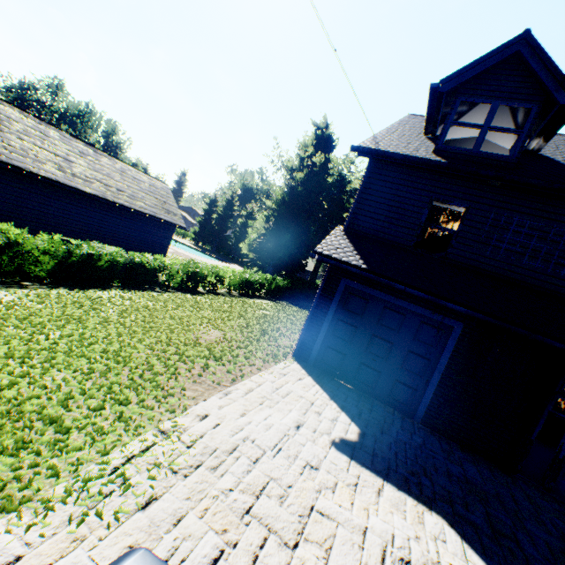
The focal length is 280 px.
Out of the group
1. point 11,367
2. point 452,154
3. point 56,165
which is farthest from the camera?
point 56,165

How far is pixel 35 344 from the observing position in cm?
564

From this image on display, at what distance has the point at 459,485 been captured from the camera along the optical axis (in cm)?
550

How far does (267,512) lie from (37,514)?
2348 mm

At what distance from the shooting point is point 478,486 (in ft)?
18.9

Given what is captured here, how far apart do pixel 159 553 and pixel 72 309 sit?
294 inches

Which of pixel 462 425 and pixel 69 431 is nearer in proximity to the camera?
pixel 69 431

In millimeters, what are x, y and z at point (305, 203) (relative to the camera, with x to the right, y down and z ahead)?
(3188, -10768, 38500)

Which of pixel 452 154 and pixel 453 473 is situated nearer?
pixel 453 473

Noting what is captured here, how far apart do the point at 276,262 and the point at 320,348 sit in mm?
31485

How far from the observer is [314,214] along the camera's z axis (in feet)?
141

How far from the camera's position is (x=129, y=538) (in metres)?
2.73

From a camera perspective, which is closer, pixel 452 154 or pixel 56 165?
pixel 452 154

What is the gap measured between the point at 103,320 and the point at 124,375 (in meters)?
3.35

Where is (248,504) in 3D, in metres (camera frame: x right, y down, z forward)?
(-0.42, 2.71, 3.45)

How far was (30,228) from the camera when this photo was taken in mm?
11797

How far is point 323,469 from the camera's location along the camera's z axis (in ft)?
14.7

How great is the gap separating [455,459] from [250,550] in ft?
18.9

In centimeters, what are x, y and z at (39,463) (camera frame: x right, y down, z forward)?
(-267, 198, 310)

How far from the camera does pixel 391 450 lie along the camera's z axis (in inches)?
229

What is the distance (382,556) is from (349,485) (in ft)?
3.24

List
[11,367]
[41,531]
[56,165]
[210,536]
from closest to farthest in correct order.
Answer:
[41,531], [210,536], [11,367], [56,165]

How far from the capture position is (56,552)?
2465 millimetres
